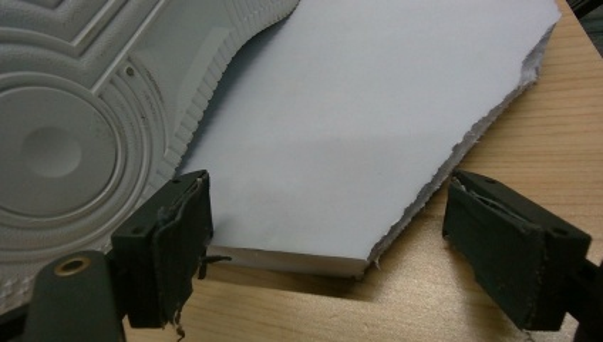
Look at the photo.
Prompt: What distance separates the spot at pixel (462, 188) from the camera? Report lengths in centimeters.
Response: 8.0

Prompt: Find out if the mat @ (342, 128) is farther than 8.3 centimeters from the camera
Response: yes

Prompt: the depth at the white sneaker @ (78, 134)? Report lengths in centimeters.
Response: 9.1

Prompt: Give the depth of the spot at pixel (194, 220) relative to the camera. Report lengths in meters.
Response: 0.083

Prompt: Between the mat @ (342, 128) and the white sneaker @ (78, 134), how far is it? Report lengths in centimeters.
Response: 8.9

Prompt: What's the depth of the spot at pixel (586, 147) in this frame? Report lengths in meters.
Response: 0.112

